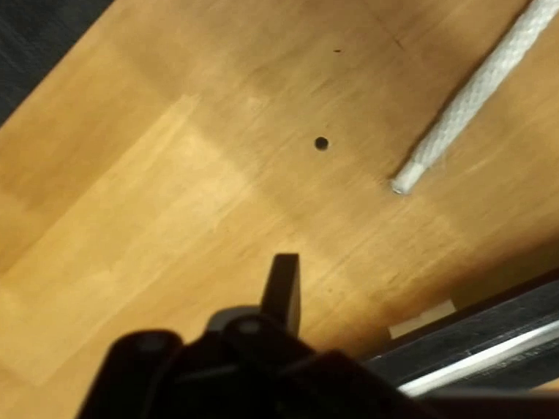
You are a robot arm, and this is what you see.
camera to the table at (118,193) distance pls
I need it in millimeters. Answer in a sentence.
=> Seen from the camera, the table at (118,193) lies at a depth of 391 mm.
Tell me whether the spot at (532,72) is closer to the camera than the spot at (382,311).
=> yes
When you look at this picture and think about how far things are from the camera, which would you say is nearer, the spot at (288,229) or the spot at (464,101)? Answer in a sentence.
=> The spot at (288,229) and the spot at (464,101) differ in depth, and the closer of them is the spot at (464,101).
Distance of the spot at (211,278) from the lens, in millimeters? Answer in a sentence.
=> From the look of it, the spot at (211,278) is 403 mm from the camera.
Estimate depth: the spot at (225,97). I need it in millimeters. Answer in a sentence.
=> The camera is separated from the spot at (225,97) by 360 mm.
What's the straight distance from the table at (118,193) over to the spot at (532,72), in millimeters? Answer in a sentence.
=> In the real scene, the table at (118,193) and the spot at (532,72) are separated by 290 mm, point to point.
